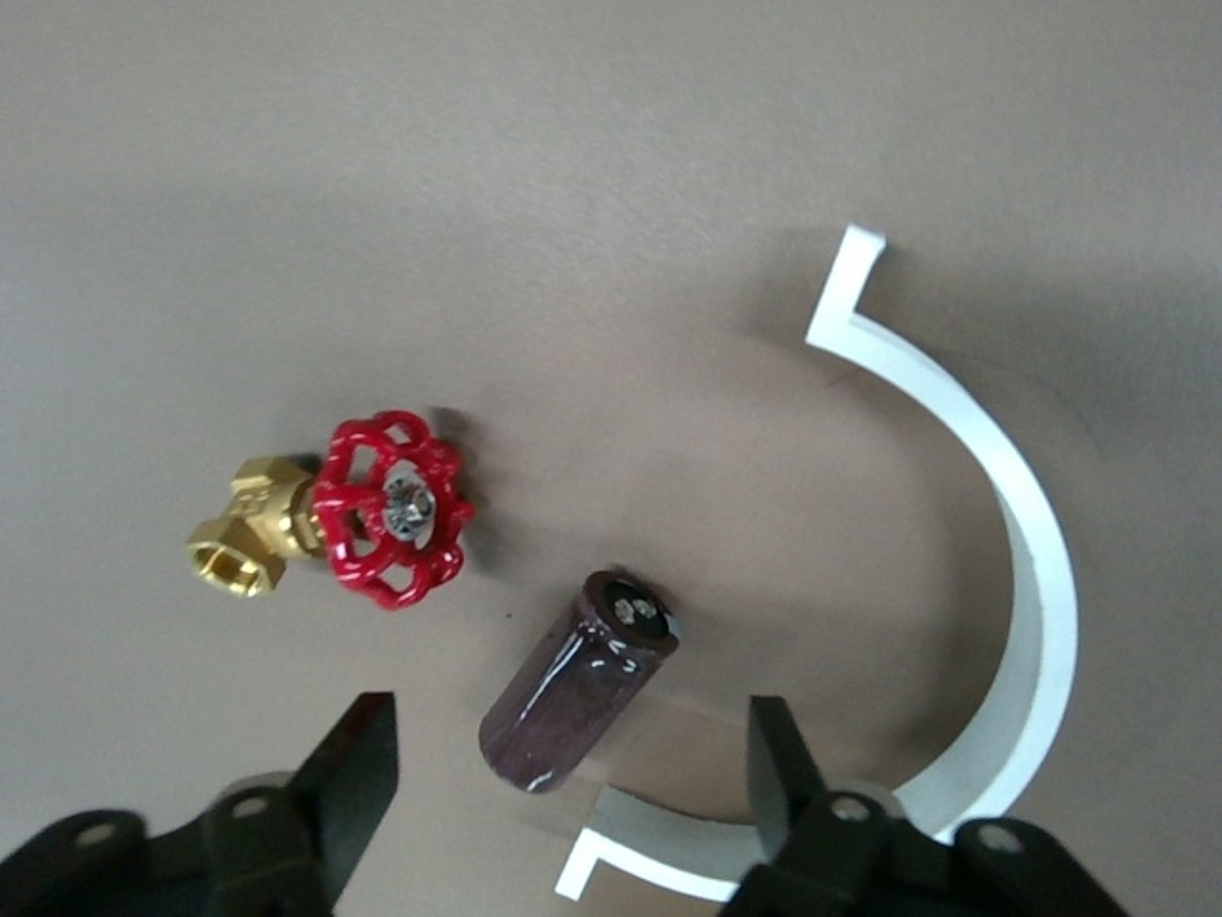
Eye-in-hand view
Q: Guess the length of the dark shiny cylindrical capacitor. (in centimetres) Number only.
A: 6.6
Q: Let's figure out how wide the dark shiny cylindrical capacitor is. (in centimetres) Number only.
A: 2.8
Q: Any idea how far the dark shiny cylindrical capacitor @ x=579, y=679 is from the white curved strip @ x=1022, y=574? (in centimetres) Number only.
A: 11.1
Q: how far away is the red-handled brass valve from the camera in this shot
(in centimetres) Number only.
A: 17.3
